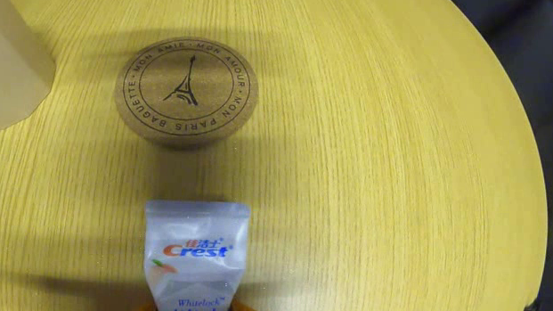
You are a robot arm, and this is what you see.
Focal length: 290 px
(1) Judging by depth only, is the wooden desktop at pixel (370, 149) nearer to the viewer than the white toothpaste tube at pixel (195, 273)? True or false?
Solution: False.
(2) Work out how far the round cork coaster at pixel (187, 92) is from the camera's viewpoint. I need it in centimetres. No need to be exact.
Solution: 17 centimetres.
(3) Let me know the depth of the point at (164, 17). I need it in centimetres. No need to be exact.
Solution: 20 centimetres.
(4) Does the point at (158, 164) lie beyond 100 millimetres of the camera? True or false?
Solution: True.
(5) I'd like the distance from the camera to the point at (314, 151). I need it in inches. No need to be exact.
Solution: 7 inches.
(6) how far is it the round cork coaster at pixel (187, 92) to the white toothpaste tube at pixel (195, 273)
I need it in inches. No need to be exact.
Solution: 5 inches.
